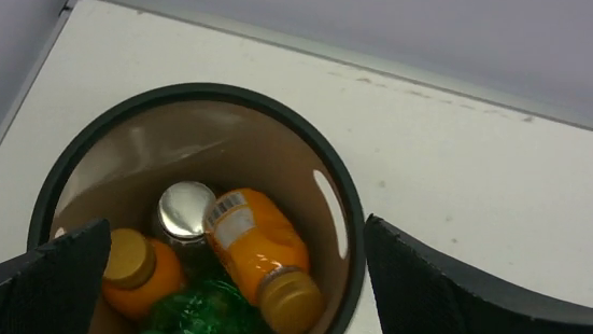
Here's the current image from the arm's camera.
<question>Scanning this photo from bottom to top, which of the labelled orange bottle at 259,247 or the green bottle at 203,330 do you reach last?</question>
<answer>The labelled orange bottle.</answer>
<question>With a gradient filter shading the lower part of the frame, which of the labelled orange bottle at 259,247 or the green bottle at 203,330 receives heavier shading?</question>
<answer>The green bottle.</answer>
